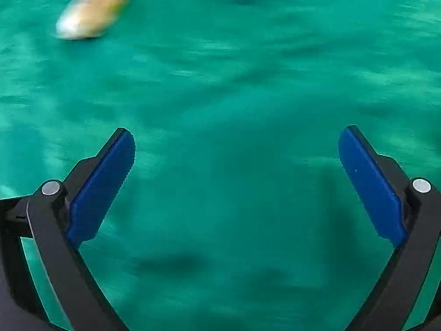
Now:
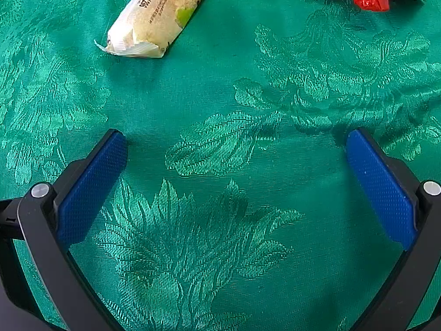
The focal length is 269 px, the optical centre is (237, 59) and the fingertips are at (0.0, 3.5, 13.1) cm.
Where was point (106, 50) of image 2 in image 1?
[57, 37]
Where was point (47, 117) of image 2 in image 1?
[20, 85]
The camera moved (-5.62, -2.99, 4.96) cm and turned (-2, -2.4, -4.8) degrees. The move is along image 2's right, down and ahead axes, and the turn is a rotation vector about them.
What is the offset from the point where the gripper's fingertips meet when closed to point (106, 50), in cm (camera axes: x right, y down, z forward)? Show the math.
Match in image 1: (57, 37)
Lens distortion: too large to triangulate
Estimated depth: about 12.4 cm
Right of the camera: about -6.6 cm
Down from the camera: about -0.5 cm
Offset = (right, down, depth) - fingertips = (-6.6, -0.5, 12.4) - (0.0, 3.5, 13.1) = (-6.6, -4.0, -0.7) cm
Would the fingertips close on that exact spot? no
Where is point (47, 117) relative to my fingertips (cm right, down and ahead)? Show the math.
Match in image 1: (20, 85)
Lens distortion: too large to triangulate
Estimated depth: about 11.3 cm
Right of the camera: about -10.0 cm
Down from the camera: about 3.0 cm
Offset = (right, down, depth) - fingertips = (-10.0, 3.0, 11.3) - (0.0, 3.5, 13.1) = (-10.0, -0.5, -1.8) cm
Would the fingertips close on that exact spot? no
